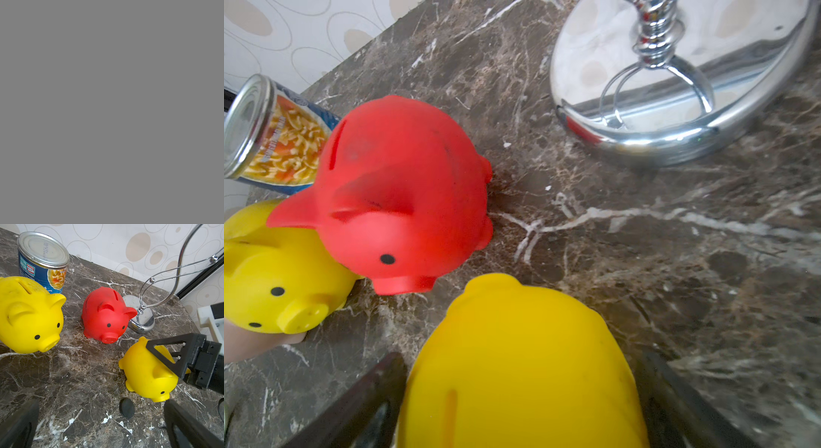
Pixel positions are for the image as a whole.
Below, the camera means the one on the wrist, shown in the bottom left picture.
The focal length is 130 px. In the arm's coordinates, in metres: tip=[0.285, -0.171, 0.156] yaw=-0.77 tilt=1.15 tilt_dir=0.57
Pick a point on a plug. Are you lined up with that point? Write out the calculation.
Plug: at (126, 408)
Spot straight below the gripper: (59, 420)
Error right in the image ≈ 0.130 m
Error up in the image ≈ 0.022 m
Image right, in the arm's axes = (cos(yaw), sin(yaw)) = (cos(-0.77), sin(-0.77)) = (0.718, -0.696)
Image up, in the arm's axes = (-sin(yaw), cos(yaw)) = (0.696, 0.718)
Move = error right × image right + error up × image up = 0.130 × (0.718, -0.696) + 0.022 × (0.696, 0.718) = (0.109, -0.075) m
New position = tip + move = (0.285, -0.171) + (0.109, -0.075) = (0.394, -0.246) m
Distance to move = √(0.109² + (-0.075)²) = 0.132 m
Lined up (within 0.02 m)? 0.132 ≥ 0.02, so no
